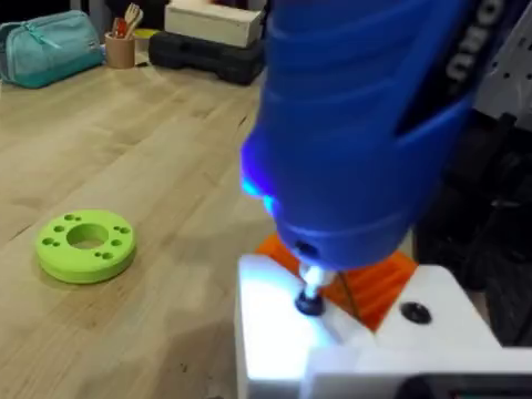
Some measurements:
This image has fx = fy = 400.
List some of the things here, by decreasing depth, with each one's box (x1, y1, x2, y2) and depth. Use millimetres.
black plastic case: [149, 32, 265, 85]; 826 mm
wooden cup: [105, 33, 135, 69]; 819 mm
green plastic ring: [35, 209, 135, 284]; 397 mm
blue electric screwdriver: [242, 0, 512, 297]; 71 mm

